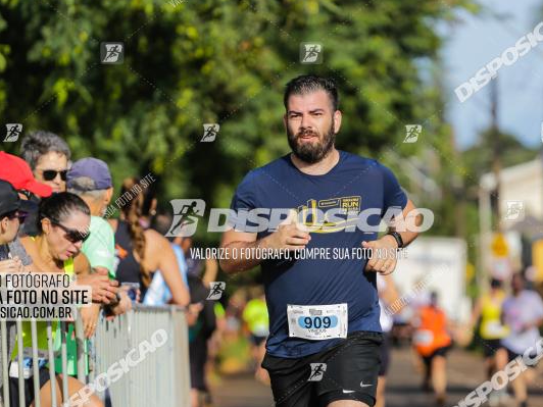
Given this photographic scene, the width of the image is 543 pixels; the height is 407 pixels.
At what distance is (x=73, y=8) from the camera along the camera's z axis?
1293cm

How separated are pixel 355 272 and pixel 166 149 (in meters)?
9.67

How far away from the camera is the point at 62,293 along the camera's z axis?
22.4 ft

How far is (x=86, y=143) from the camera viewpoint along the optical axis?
15.4 metres

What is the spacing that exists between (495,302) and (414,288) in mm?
8342

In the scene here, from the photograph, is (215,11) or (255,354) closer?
(215,11)

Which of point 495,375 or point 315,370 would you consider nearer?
point 315,370

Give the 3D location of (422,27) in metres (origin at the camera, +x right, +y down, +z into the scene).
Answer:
(2.27, -2.66, 23.53)

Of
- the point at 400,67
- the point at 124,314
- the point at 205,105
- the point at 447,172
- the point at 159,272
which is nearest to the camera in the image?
the point at 124,314

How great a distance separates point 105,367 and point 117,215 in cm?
613

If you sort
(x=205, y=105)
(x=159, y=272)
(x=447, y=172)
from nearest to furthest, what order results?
(x=159, y=272) → (x=205, y=105) → (x=447, y=172)

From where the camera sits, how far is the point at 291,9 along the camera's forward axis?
14841 mm

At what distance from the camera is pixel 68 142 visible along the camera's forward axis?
1498cm

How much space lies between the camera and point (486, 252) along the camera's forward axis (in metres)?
54.4

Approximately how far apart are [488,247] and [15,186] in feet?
172

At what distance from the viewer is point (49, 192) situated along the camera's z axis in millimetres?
8255

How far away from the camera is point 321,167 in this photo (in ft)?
22.2

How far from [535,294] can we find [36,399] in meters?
13.3

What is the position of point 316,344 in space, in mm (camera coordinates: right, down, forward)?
(192, 597, 6603)

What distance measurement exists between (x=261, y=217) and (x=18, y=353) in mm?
1174

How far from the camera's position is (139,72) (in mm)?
15642

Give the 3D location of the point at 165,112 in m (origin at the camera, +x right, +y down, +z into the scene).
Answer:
(-1.09, -0.93, 16.12)

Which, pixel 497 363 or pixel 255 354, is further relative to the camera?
pixel 255 354
